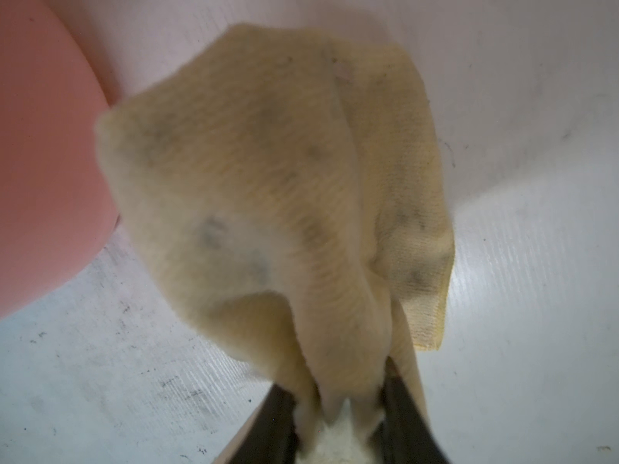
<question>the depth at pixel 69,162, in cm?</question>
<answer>12.7 cm from the camera.</answer>
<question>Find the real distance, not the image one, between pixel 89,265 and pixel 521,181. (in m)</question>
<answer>Straight line: 0.262 m.</answer>
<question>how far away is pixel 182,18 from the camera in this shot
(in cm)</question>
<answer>Looks like 13.0 cm.</answer>
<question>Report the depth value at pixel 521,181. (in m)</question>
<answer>0.116 m.</answer>
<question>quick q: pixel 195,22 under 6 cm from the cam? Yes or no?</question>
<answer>no</answer>
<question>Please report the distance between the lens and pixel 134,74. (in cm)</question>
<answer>It's 14.4 cm away.</answer>
